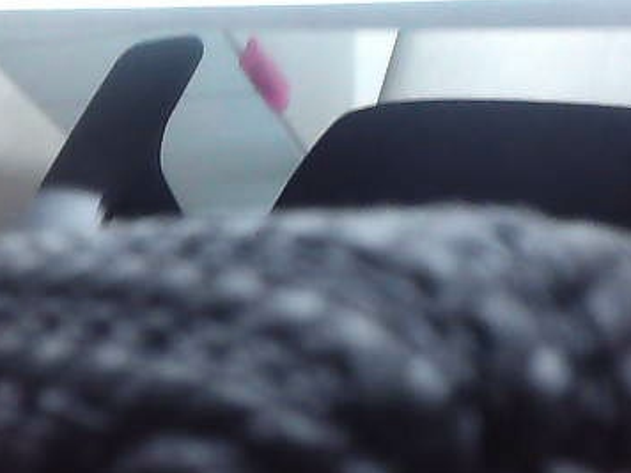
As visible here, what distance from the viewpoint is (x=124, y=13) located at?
1.701ft

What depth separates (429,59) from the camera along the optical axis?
1519mm

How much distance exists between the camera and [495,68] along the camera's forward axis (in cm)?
144.8

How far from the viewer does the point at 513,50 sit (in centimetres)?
145.3

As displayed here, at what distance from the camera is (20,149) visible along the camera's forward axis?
193.6 centimetres

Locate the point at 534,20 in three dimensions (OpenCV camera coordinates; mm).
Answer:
(107, -106, 390)

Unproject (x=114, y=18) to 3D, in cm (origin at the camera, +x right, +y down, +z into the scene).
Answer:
(-13.3, -14.4, 52.5)

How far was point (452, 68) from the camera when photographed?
1487 millimetres

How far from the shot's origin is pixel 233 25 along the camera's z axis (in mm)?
483

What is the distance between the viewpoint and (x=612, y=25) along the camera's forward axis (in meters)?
0.38
